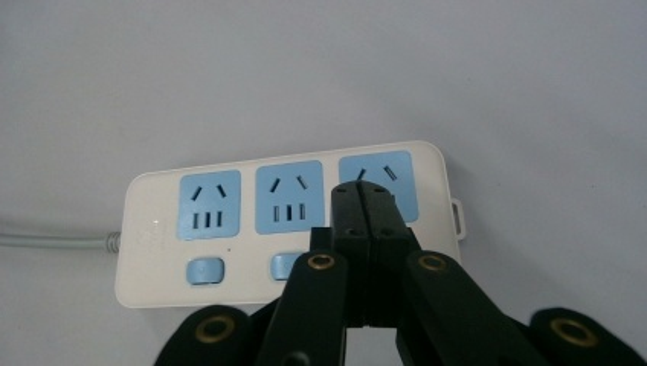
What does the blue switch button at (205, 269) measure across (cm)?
1.2 cm.
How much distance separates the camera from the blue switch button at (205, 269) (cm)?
15.7 cm.
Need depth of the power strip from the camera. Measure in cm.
16.3 cm.
